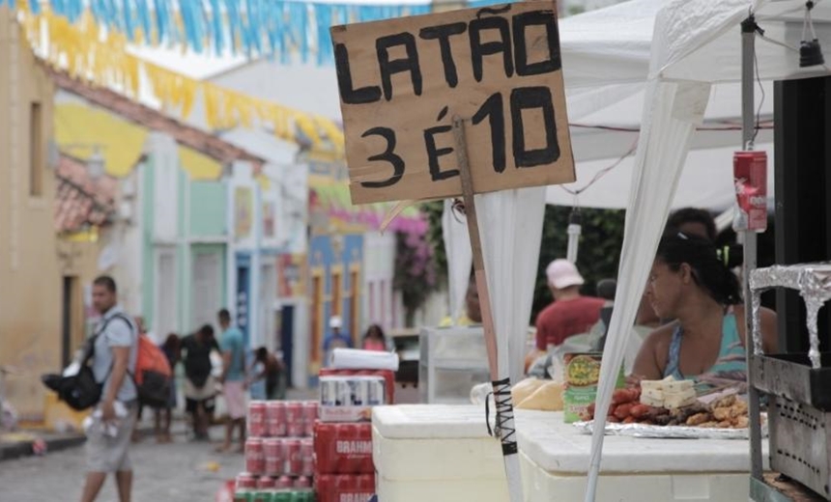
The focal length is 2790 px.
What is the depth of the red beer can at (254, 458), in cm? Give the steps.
Opposite edges: (253, 437), (255, 475)
True size ≈ 18.1 cm
Apparent size = √((255 − 253)² + (475 − 437)²) = 38 px
Distance from the camera = focal length × true size / apparent size = 2790 × 18.1 / 38 = 1328.9 cm
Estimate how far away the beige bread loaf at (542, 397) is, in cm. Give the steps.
Opposite edges: (515, 406), (563, 406)
True size ≈ 18.3 cm
Apparent size = 563 − 515 = 48 px
Distance from the camera = focal length × true size / apparent size = 2790 × 18.3 / 48 = 1063.7 cm
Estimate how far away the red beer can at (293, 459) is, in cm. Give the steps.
Opposite edges: (292, 438), (293, 476)
True size ≈ 18.2 cm
Apparent size = √((293 − 292)² + (476 − 438)²) = 38 px
Distance from the camera = focal length × true size / apparent size = 2790 × 18.2 / 38 = 1336.3 cm
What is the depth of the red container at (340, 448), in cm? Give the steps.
Opposite edges: (313, 447), (372, 447)
True size ≈ 25.4 cm
Apparent size = 372 − 313 = 59 px
Distance from the camera = focal length × true size / apparent size = 2790 × 25.4 / 59 = 1201.1 cm
